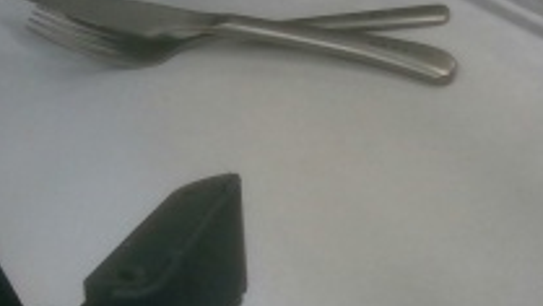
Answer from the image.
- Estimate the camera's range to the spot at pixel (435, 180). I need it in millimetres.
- Approximately 205 millimetres.
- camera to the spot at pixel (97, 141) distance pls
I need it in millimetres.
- Around 258 millimetres.
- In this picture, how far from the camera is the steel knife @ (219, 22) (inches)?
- About 10.9 inches from the camera.
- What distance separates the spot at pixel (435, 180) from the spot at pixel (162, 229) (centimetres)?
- About 14.5 centimetres, straight-line.
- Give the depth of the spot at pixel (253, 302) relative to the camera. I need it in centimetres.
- About 19.2 centimetres.
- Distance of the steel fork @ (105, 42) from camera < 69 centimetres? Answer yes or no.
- Yes
